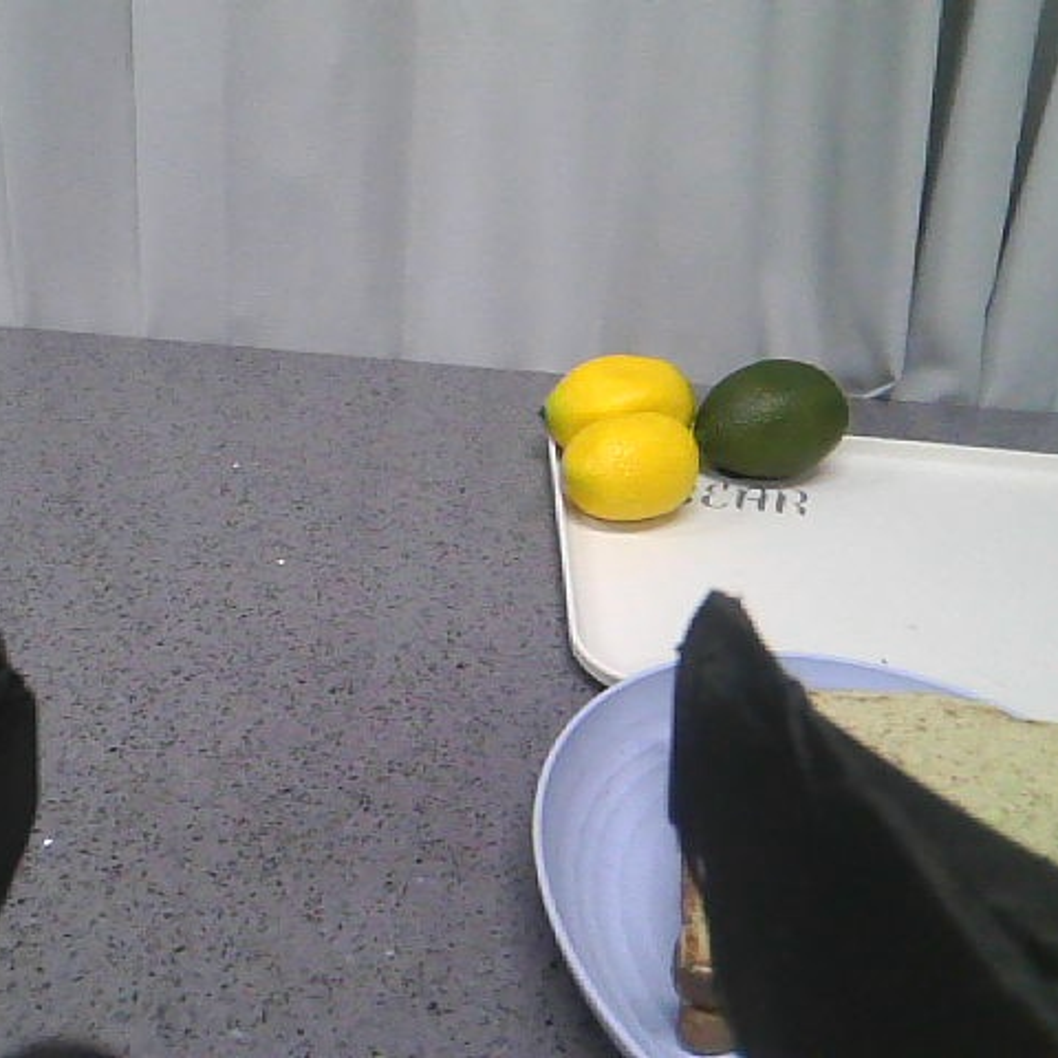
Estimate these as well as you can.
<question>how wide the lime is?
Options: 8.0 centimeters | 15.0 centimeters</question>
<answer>8.0 centimeters</answer>
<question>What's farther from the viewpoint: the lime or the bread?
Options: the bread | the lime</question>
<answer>the lime</answer>
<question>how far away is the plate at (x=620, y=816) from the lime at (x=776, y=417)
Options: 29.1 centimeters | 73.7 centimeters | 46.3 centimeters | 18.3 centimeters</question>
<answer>29.1 centimeters</answer>
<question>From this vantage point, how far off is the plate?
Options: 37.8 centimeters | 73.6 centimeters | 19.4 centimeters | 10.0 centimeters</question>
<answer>37.8 centimeters</answer>
